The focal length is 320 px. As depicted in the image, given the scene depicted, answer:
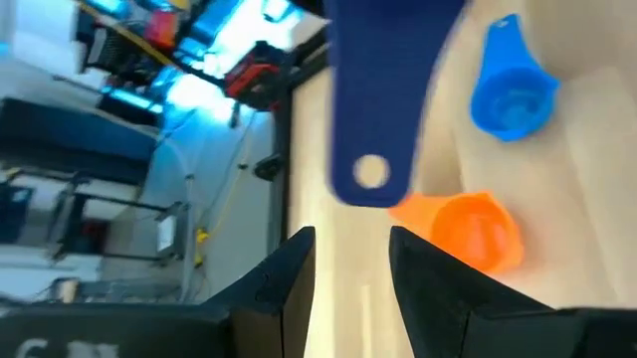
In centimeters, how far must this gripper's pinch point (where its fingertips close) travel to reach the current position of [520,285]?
24.2

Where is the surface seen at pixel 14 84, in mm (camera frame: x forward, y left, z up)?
(4134, 3975, 1277)

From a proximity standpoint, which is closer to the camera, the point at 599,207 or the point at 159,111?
the point at 599,207

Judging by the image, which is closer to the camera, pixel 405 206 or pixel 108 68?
pixel 405 206

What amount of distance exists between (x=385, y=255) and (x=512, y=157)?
171mm

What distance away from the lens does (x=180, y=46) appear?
233.2 cm

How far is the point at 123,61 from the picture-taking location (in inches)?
90.02

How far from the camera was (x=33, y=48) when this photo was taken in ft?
12.78

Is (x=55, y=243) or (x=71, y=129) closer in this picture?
(x=55, y=243)

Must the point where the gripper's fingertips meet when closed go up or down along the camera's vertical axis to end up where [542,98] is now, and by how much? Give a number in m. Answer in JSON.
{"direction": "up", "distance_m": 0.091}

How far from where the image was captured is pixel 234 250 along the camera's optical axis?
2.65 metres

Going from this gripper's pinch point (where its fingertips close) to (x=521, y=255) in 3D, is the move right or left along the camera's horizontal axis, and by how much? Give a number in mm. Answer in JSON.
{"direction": "right", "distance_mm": 149}

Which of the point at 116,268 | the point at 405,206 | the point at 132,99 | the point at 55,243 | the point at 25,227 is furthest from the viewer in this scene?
the point at 132,99

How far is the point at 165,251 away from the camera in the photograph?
3.41 metres

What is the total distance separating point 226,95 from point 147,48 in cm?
64.2

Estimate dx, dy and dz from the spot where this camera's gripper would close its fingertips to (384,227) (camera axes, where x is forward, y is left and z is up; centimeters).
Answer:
(28.5, -6.8, -3.6)

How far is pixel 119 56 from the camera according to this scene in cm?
224.6

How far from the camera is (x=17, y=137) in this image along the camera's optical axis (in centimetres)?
392.1

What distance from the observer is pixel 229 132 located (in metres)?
3.37

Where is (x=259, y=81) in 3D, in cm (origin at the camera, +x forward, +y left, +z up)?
(238.7, 45.8, 75.3)

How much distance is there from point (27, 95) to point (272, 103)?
3.81 meters

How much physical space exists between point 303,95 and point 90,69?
246.6cm

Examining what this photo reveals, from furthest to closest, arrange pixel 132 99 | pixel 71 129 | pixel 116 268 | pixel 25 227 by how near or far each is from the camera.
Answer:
pixel 132 99, pixel 71 129, pixel 116 268, pixel 25 227

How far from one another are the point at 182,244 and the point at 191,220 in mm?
271

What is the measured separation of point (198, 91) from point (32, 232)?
7.965 feet

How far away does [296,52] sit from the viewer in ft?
2.06

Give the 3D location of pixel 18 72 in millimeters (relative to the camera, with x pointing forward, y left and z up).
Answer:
(4150, 3939, 1438)
